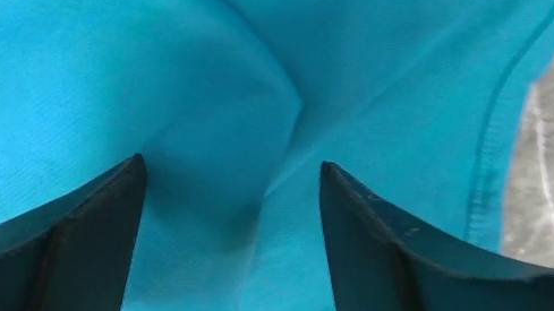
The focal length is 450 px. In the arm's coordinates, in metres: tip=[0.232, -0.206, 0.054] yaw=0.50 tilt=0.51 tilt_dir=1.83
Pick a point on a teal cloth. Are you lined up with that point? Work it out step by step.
Teal cloth: at (344, 3)
Spot straight below the gripper: (229, 161)
Offset right in the image ≈ 0.043 m
Offset up in the image ≈ 0.050 m
Image right, in the arm's axes = (cos(yaw), sin(yaw)) = (cos(0.50), sin(0.50)) = (0.878, 0.479)
Image up, in the arm's axes = (-sin(yaw), cos(yaw)) = (-0.479, 0.878)
Move = offset right × image right + offset up × image up = 0.043 × (0.878, 0.479) + 0.050 × (-0.479, 0.878) = (0.014, 0.064) m
Target = tip + move = (0.232, -0.206) + (0.014, 0.064) = (0.246, -0.142) m
Length of the move = √(0.014² + 0.064²) = 0.066 m
Lined up (within 0.02 m)? 0.066 ≥ 0.02, so no
